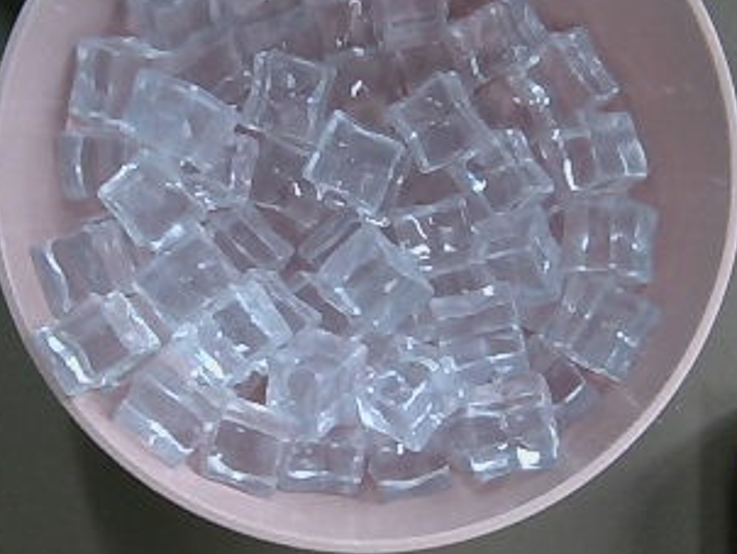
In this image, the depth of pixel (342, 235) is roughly 13.7 inches.
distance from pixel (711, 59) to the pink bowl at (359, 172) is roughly 4.1 inches
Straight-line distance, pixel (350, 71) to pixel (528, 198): 2.8 inches.
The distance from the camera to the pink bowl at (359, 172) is 13.8 inches.
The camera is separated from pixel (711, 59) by 12.2 inches.
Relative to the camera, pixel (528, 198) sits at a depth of 13.8 inches.
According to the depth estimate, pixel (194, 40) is 13.7 inches from the camera.
